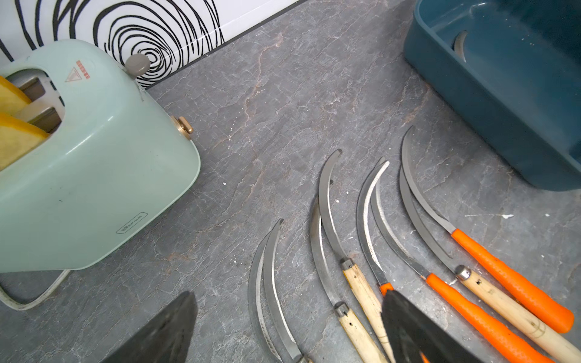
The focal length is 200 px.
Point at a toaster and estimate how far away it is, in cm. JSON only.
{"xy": [93, 188], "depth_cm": 19.5}
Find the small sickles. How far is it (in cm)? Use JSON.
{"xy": [326, 204], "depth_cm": 30.1}
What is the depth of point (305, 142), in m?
0.336
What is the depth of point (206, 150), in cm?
33.8
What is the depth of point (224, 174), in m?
0.324
